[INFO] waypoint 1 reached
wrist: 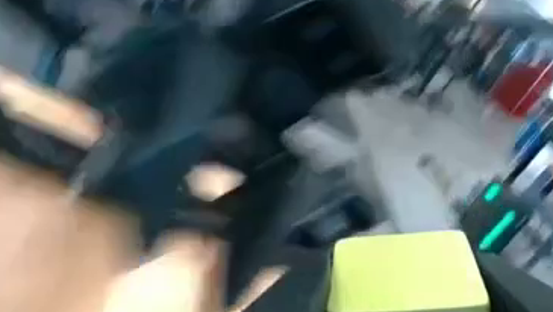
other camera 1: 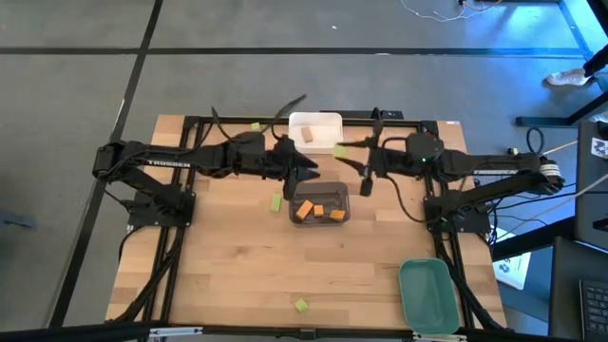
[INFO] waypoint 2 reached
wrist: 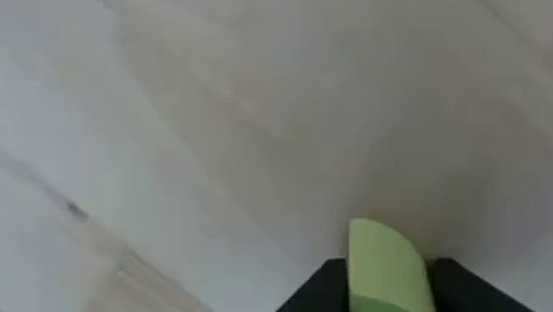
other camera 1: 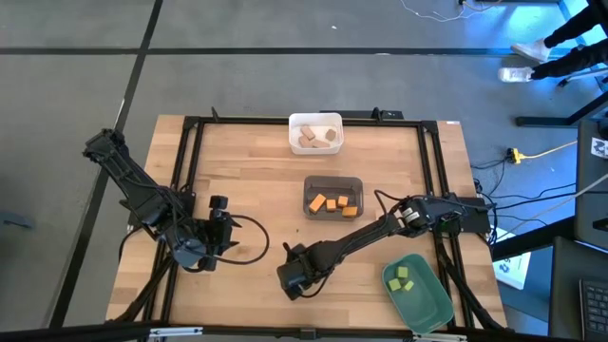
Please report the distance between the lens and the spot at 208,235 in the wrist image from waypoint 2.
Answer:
0.113 metres, roughly.
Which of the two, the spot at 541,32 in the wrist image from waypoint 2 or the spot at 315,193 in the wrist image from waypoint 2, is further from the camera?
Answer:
It's the spot at 315,193 in the wrist image from waypoint 2.
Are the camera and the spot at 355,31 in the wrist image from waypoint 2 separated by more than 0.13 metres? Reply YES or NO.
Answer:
NO
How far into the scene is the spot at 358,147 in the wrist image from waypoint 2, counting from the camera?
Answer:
The spot at 358,147 in the wrist image from waypoint 2 sits about 0.094 metres away.
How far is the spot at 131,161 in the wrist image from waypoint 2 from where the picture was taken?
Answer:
Close to 0.113 metres.
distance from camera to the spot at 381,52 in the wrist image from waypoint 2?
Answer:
Depth: 0.087 metres.
